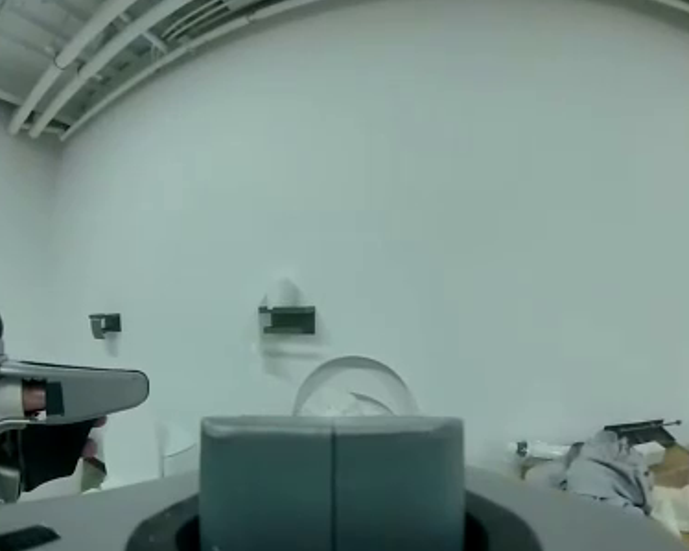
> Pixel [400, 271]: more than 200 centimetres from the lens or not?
No
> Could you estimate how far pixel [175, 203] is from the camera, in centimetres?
Around 122 centimetres.
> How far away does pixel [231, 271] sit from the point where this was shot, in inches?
About 42 inches from the camera.
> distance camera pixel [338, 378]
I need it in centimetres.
The camera is 71 centimetres from pixel [338, 378].
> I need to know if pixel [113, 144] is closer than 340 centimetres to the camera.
Yes
